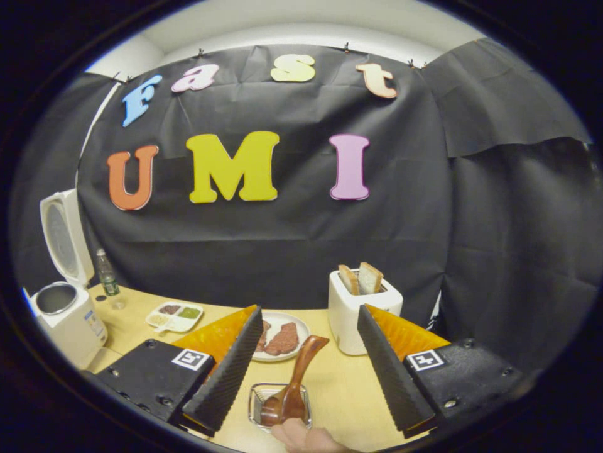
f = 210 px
Is the gap between the camera and the white toaster at [347, 321] smaller than 100mm? Answer yes or no. No.
How much distance separates the camera from the divided dish at [174, 316]? Use a full sentence. The camera's distance to the divided dish at [174, 316] comes out to 446mm.
Tell me the distance from the camera to the spot at [449, 336]. Use a full sentence. From the lens, the spot at [449, 336] is about 627mm away.
So how far away from us is the spot at [315, 199] in this picture? Use a full sentence. The estimated depth of the spot at [315, 199] from the camera is 760mm.
Kindly provide the distance between the white toaster at [347, 321] and the divided dish at [174, 316]. Use a full sentence. The distance of the white toaster at [347, 321] from the divided dish at [174, 316] is about 477mm.
checking depth order, the spot at [339, 302] or the spot at [242, 132] nearer the camera? Use a full sentence. When the spot at [339, 302] and the spot at [242, 132] are compared by distance to the camera, the closer is the spot at [339, 302].
